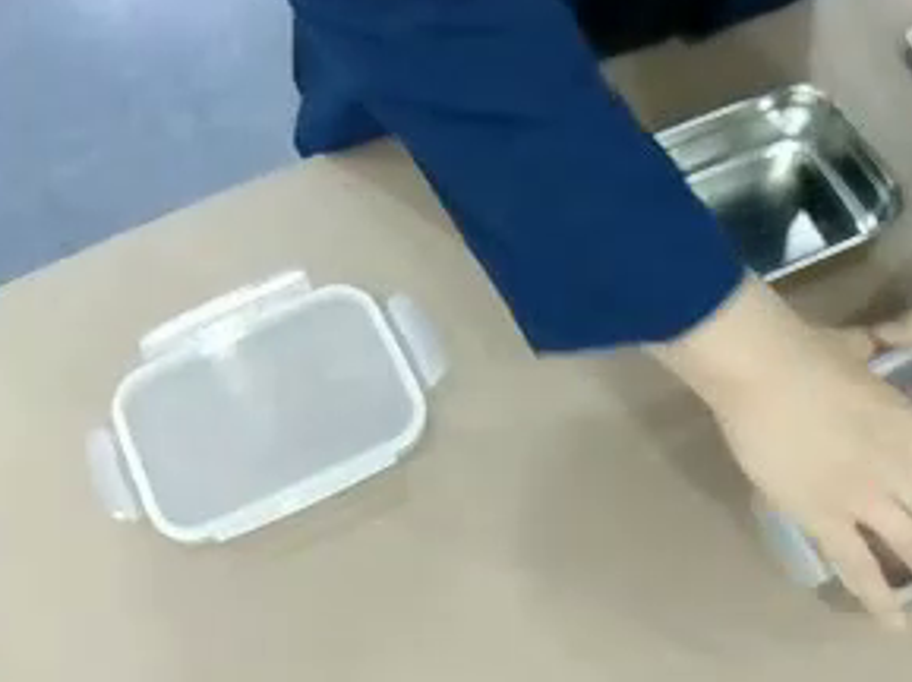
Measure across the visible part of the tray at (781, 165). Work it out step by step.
Actual size ≈ 12.1 cm
Opposite edges: (737, 106), (840, 250)
Apparent size = √((840 - 737)² + (250 - 106)²) = 177 px
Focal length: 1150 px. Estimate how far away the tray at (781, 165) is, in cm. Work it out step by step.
Distance from the camera = focal length × actual size / apparent size = 1150 × 12.1 / 177 = 78.6 cm
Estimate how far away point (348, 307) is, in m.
0.743
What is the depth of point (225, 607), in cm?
67.9
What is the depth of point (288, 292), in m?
0.754
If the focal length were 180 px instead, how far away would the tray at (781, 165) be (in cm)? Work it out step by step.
Distance from the camera = focal length × actual size / apparent size = 180 × 12.1 / 177 = 12.3 cm
